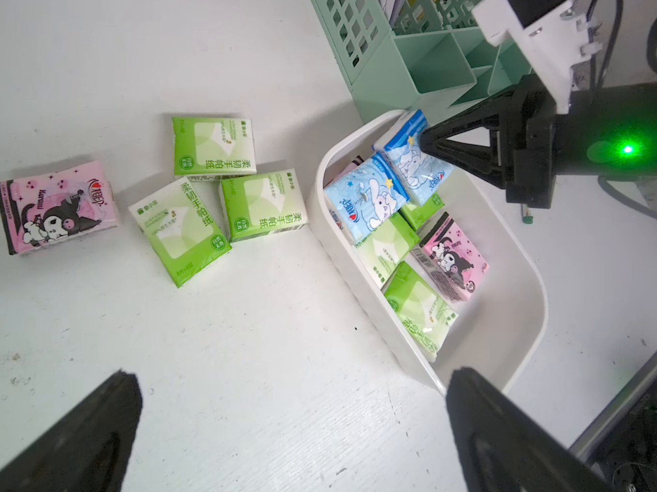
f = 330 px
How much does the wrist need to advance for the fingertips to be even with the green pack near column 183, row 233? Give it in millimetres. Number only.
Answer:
168
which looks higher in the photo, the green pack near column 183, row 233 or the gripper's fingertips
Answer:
the green pack near column 183, row 233
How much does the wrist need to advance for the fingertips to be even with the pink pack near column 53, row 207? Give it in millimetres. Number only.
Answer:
158
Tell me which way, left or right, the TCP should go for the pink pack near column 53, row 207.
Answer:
left
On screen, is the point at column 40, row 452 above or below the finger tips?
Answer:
below
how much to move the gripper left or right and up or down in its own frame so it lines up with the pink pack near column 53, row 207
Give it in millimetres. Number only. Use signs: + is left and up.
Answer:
[184, -29]
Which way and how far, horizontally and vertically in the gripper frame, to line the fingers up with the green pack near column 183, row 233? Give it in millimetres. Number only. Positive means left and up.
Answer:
[93, -58]
